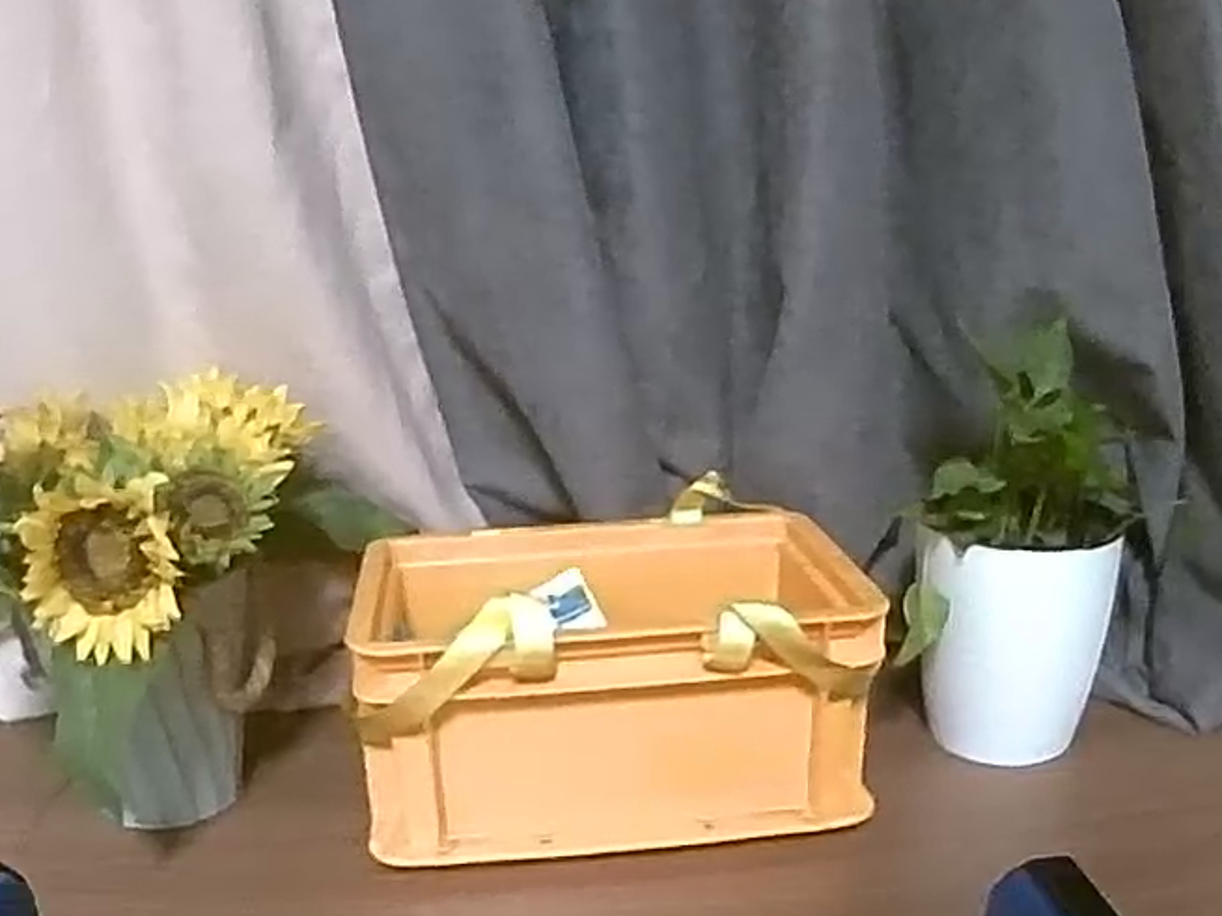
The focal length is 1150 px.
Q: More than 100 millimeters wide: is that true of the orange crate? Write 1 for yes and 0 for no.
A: 1
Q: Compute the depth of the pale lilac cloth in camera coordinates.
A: Its depth is about 665 millimeters.
